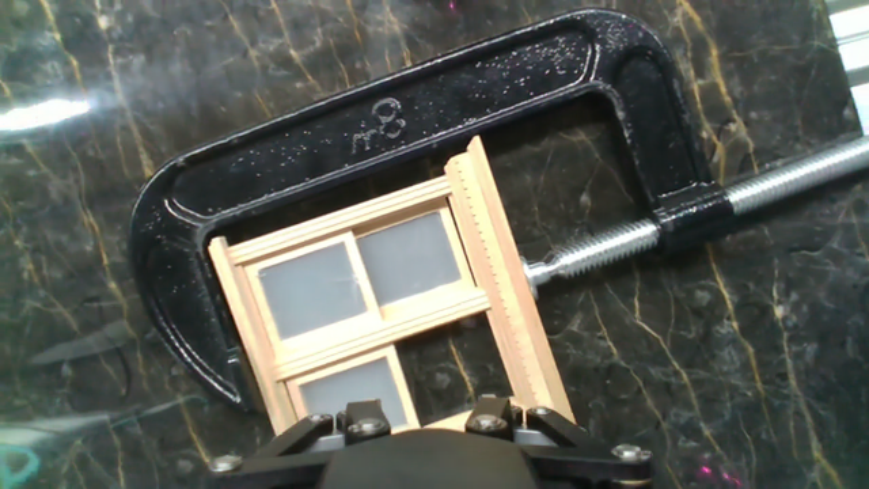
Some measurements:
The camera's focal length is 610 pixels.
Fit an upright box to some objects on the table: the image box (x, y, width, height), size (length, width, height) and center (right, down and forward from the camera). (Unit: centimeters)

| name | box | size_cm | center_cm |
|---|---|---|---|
| wooden window frame | [208, 137, 365, 296] | [14.4, 13.8, 2.3] | [-2.3, 3.8, 31.8] |
| black metal C-clamp | [130, 10, 602, 399] | [29.1, 12.9, 2.6] | [-1.1, -2.2, 31.4] |

